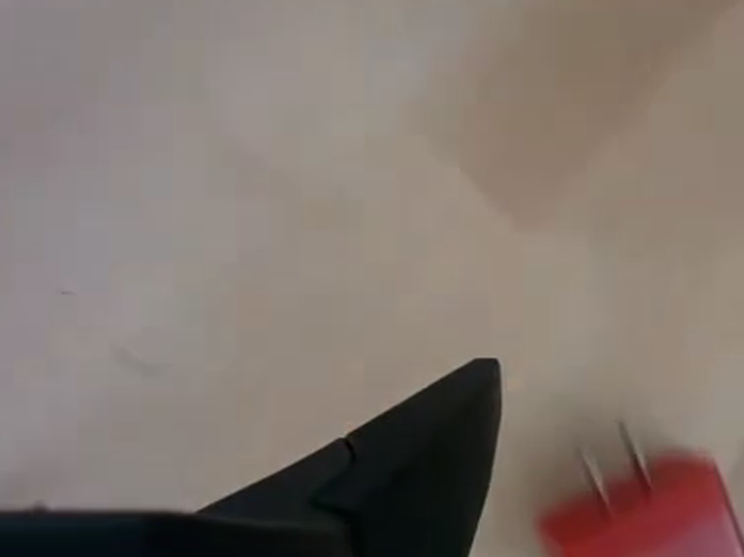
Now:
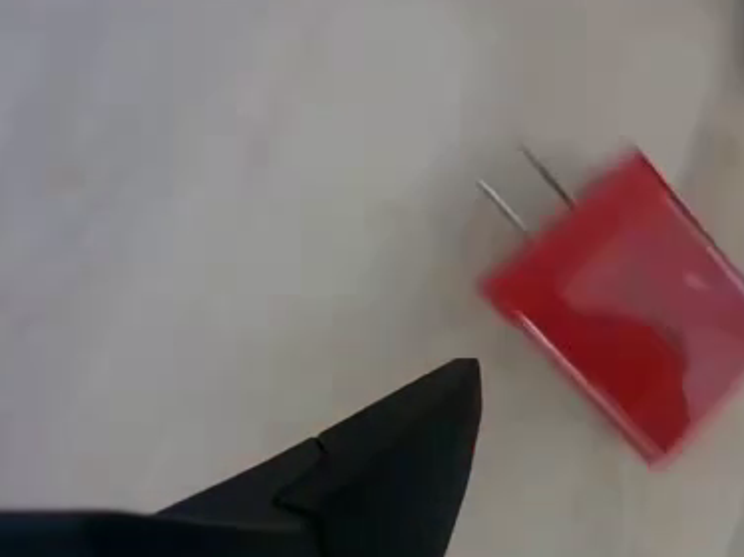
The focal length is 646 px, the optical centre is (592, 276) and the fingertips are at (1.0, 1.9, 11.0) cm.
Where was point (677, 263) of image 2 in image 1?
out of view
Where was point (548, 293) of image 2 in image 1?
out of view
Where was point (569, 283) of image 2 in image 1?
out of view
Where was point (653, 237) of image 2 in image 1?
[705, 548]
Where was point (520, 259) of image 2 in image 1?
[586, 518]
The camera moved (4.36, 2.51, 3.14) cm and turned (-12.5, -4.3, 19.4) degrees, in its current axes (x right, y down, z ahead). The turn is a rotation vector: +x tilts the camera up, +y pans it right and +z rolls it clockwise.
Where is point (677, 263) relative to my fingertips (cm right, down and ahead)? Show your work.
In image 1: out of view, so can't triangulate
Depth ≈ 14.1 cm
Right of the camera = (x - centre x) * depth / focal length = (677 - 592) * 14.1 / 646 = 1.9 cm
Down from the camera = (y - centre y) * depth / focal length = (263 - 276) * 14.1 / 646 = -0.3 cm
Offset = (right, down, depth) - fingertips = (1.9, -0.3, 14.1) - (1.0, 1.9, 11.0) = (0.9, -2.2, 3.1) cm
Between the fingers? no
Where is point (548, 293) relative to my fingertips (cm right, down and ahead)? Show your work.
In image 1: out of view, so can't triangulate
Depth ≈ 13.3 cm
Right of the camera = (x - centre x) * depth / focal length = (548 - 592) * 13.3 / 646 = -0.9 cm
Down from the camera = (y - centre y) * depth / focal length = (293 - 276) * 13.3 / 646 = 0.4 cm
Offset = (right, down, depth) - fingertips = (-0.9, 0.4, 13.3) - (1.0, 1.9, 11.0) = (-1.9, -1.5, 2.3) cm
Between the fingers? no
